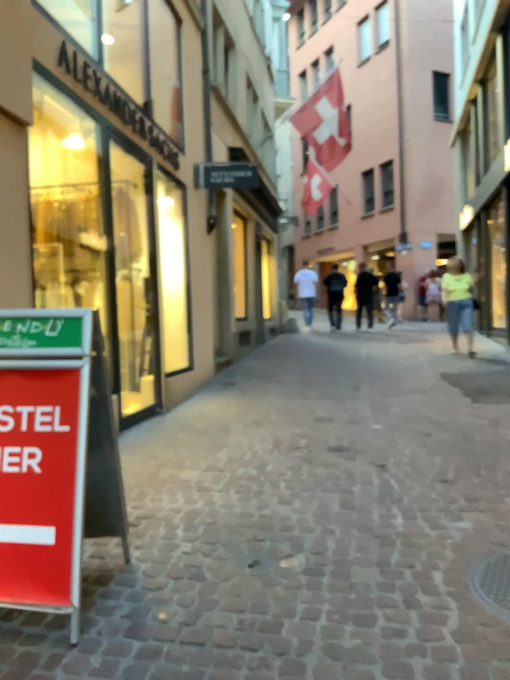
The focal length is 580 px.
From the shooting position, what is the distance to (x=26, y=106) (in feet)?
10.3

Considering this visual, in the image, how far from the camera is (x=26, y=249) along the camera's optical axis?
3.24 meters

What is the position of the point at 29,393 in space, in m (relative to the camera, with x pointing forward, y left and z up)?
(2.18, 0.85, -0.23)

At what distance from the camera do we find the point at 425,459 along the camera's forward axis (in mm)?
3959

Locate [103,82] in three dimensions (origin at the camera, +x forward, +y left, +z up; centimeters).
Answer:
(459, 119, 199)

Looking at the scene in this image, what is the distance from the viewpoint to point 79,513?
6.82 feet

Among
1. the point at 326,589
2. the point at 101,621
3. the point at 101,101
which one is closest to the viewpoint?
the point at 101,621

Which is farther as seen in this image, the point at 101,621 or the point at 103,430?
the point at 103,430

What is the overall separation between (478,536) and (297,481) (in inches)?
45.9

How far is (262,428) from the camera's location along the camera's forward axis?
4.92 meters

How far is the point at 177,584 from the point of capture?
7.89ft

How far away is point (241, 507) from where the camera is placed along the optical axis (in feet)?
10.5

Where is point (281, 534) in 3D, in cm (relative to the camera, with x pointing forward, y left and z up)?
(287, -14, -100)

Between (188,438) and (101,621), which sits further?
(188,438)

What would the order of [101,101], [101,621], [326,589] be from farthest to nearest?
[101,101] > [326,589] > [101,621]

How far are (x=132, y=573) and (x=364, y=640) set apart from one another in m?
1.02

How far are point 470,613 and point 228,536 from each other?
3.83 ft

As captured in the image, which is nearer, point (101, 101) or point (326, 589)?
point (326, 589)

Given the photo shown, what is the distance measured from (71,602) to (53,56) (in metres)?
3.26

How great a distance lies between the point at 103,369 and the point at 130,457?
1925 millimetres

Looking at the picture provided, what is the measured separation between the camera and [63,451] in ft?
6.92

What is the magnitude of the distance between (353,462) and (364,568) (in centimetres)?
147

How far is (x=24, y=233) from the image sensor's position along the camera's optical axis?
3.22m
